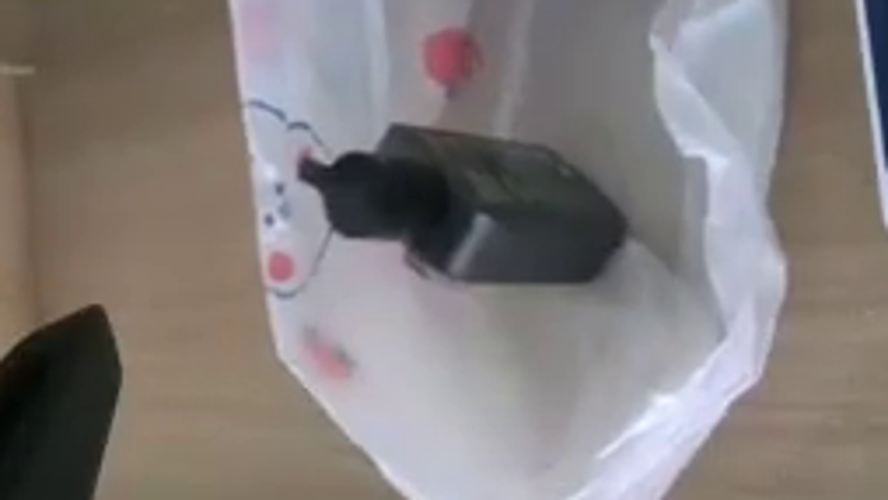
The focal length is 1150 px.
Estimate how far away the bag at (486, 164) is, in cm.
43.8
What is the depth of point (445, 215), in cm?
43.0
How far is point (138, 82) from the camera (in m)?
0.697
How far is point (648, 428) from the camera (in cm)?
41.0
